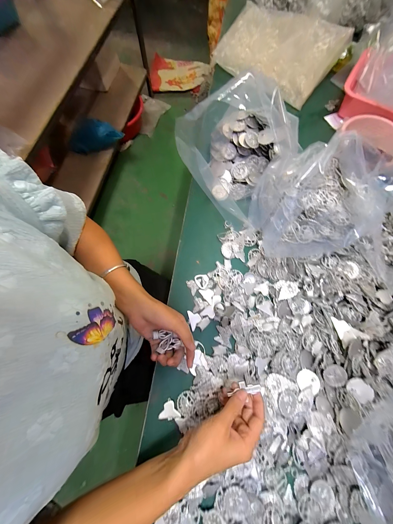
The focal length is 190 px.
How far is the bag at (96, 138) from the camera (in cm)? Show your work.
Opposite edges: (71, 135), (123, 135)
Physical size: about 28.3 cm
Size in the image = 123 - 71 = 52 px
Distance from the camera = focal length * physical size / size in the image = 190 * 28.3 / 52 = 103.4 cm
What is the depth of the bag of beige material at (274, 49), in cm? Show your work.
Opposite edges: (234, 20), (329, 71)
Physical size: about 33.3 cm
Size in the image = sqrt((329 - 234)^2 + (71 - 20)^2) = 108 px
Distance from the camera = focal length * physical size / size in the image = 190 * 33.3 / 108 = 58.6 cm
